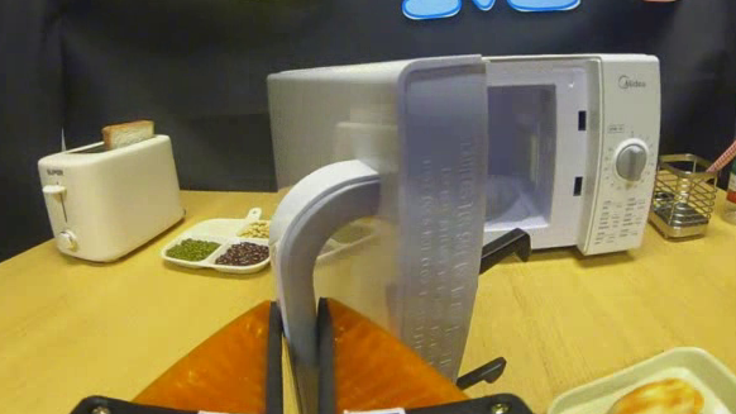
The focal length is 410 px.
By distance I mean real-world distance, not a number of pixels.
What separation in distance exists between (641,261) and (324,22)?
2.234 ft

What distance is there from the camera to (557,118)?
371mm

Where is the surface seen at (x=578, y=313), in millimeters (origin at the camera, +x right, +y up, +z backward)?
(195, -118, -335)

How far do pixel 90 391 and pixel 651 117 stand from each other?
56.3 cm

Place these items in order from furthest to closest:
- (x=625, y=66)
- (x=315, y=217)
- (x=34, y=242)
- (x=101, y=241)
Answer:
(x=34, y=242) > (x=101, y=241) > (x=625, y=66) > (x=315, y=217)

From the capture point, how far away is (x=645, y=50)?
610 millimetres

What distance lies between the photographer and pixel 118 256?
18.86 inches

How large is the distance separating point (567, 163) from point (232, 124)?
644 mm

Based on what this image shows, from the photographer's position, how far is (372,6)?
2.194 feet

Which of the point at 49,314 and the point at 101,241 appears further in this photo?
the point at 101,241

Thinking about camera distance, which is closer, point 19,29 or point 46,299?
point 46,299

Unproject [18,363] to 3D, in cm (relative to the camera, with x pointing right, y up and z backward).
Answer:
(-29.0, -18.2, -24.3)

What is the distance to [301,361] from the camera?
0.129 m

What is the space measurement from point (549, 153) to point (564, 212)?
0.073 m

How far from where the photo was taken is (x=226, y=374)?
0.098 meters

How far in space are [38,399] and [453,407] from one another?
320 millimetres

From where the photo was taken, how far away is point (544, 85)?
358mm

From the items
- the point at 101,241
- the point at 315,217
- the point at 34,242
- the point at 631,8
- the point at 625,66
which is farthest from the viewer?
the point at 34,242

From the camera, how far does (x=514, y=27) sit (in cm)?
63.9

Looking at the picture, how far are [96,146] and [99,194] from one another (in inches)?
4.95

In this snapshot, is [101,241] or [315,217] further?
[101,241]

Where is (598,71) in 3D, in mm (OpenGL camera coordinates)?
(228, 134, -334)

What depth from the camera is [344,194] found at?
12.2 centimetres
